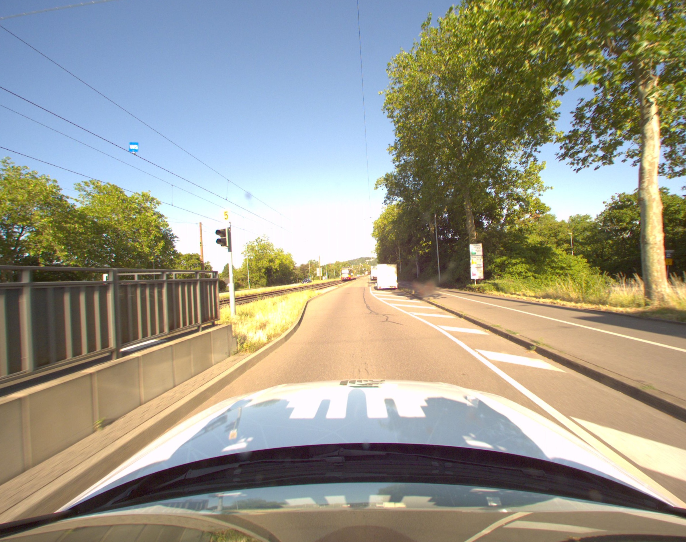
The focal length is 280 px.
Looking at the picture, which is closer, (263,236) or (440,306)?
(440,306)

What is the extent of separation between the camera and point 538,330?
600cm

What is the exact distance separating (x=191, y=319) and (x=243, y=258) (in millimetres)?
76346

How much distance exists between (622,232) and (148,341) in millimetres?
53126

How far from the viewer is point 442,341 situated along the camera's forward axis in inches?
235

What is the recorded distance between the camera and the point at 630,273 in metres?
35.0

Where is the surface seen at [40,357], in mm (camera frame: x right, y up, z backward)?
(-2494, -708, -2448)

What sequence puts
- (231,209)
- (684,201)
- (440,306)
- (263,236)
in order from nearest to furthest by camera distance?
(231,209) < (440,306) < (684,201) < (263,236)

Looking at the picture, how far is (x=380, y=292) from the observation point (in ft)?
76.1

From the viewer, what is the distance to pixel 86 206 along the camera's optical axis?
3461cm

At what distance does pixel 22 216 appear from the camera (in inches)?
902

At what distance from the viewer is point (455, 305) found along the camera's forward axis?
11455 mm

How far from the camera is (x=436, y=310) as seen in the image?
36.4ft

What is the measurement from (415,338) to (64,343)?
573 cm

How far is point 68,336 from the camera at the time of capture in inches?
105

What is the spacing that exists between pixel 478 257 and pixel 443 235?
707 inches

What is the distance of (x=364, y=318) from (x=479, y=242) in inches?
536

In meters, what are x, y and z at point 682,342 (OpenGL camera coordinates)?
(5.84, -1.21, -4.41)

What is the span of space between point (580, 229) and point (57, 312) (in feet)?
221

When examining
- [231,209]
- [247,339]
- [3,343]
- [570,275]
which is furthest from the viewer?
[570,275]

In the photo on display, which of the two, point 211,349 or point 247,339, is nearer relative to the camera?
point 211,349

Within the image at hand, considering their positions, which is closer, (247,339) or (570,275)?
(247,339)

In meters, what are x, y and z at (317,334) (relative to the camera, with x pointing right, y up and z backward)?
(-0.65, -1.65, -7.34)
